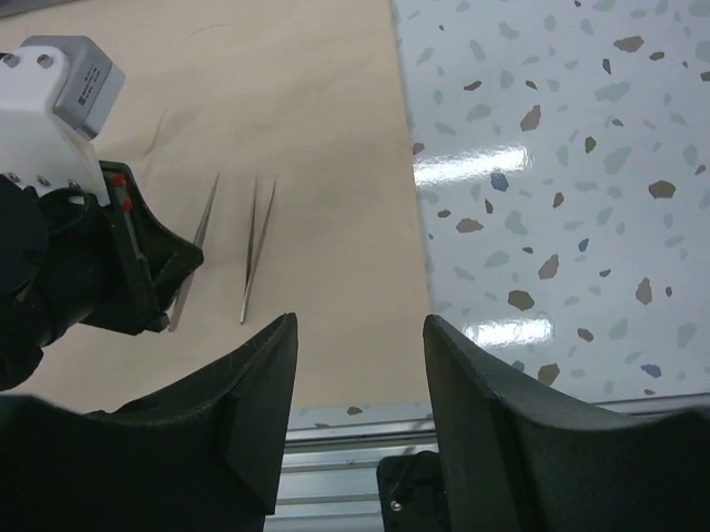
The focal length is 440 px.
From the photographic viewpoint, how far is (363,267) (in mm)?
369

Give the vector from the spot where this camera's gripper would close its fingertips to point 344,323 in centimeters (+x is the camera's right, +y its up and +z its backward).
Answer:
(-1.5, -2.5, -22.4)

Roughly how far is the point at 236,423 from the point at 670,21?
416 millimetres

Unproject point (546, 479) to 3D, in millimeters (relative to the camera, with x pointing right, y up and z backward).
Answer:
(23, -27, -56)

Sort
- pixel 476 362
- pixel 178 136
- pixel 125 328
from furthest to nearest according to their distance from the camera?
pixel 178 136
pixel 125 328
pixel 476 362

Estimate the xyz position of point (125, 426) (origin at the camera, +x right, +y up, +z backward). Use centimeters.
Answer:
(-2.4, -1.5, -4.3)

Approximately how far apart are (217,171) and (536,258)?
0.915ft

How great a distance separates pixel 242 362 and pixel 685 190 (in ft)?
1.21

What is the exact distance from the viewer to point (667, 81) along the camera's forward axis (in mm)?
329

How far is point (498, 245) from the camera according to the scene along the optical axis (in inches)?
13.93

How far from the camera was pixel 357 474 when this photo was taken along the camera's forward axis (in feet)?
1.26

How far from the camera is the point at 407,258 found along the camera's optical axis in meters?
0.36

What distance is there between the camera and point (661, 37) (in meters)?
0.33

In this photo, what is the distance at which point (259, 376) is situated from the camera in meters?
0.10

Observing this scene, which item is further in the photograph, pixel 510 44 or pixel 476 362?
pixel 510 44

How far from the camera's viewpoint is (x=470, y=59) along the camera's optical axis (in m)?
0.35

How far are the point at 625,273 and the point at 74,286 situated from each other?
0.37 metres

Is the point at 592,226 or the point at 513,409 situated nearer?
the point at 513,409

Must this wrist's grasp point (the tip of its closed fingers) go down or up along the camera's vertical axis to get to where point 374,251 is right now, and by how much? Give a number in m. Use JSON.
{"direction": "up", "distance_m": 0.036}

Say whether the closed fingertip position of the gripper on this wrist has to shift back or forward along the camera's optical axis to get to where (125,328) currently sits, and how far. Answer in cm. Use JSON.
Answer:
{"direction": "forward", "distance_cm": 10.7}

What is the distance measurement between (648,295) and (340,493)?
1.007 feet

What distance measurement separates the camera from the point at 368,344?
37.1cm

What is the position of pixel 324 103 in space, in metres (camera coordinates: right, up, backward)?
(-0.033, 0.142, -0.364)

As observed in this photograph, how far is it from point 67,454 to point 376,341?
33.6 centimetres

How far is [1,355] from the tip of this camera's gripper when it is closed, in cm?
15.9

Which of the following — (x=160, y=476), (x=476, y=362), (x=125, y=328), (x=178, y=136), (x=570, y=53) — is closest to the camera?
(x=160, y=476)

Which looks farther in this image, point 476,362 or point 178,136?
point 178,136
